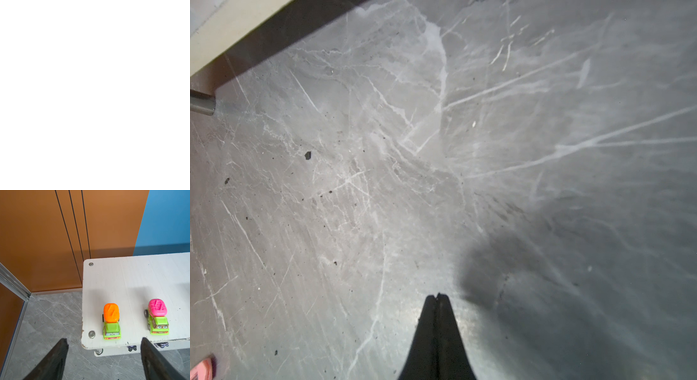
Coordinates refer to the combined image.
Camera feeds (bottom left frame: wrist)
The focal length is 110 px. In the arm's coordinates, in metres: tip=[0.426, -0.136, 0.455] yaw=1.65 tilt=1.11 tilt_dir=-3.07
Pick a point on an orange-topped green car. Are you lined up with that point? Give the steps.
Orange-topped green car: at (111, 321)
Where the gripper would land if lowered straight down: (101, 363)
Offset right in the picture ≈ 0.014 m
Offset up in the picture ≈ 0.040 m
Picture right, in the arm's axes = (cos(yaw), sin(yaw)) = (cos(1.65), sin(1.65)) = (-0.079, 0.997)
Picture up, in the arm's axes = (-sin(yaw), cos(yaw)) = (-0.997, -0.079)
Move = offset right · picture right + offset up · picture up = 0.014 · (-0.079, 0.997) + 0.040 · (-0.997, -0.079) = (-0.041, 0.011) m
Goal = tip + move = (0.426, -0.136) + (-0.041, 0.011) = (0.385, -0.125) m
Length of the move = √((-0.041)² + 0.011²) = 0.042 m
Lined up (within 0.02 m)? 0.042 ≥ 0.02, so no
